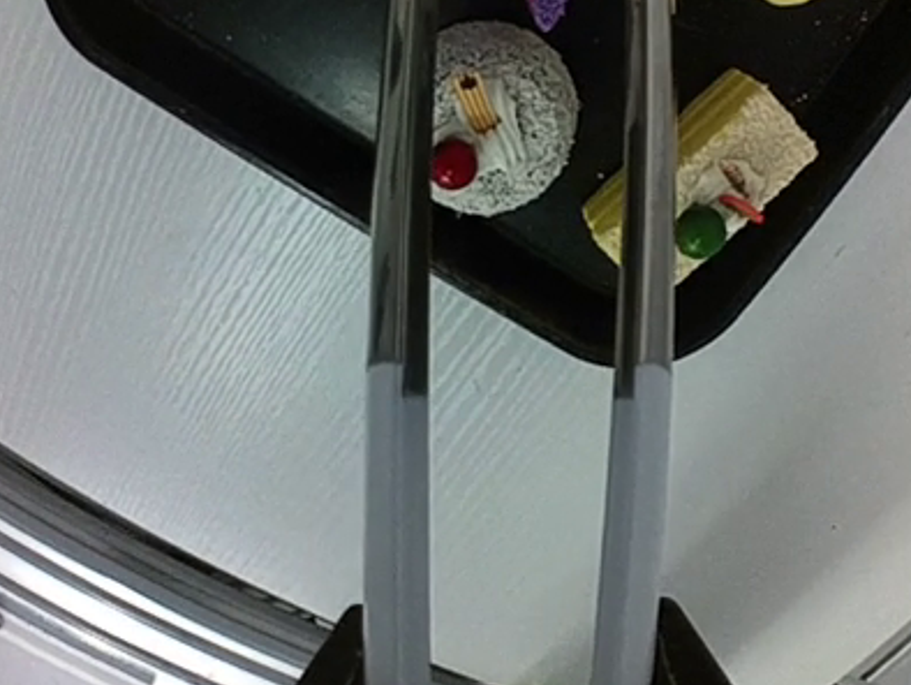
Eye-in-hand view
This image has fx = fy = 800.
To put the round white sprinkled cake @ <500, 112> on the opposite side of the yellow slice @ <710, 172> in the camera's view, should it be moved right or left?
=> right
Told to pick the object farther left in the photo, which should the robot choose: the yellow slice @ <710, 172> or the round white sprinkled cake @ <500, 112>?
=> the round white sprinkled cake
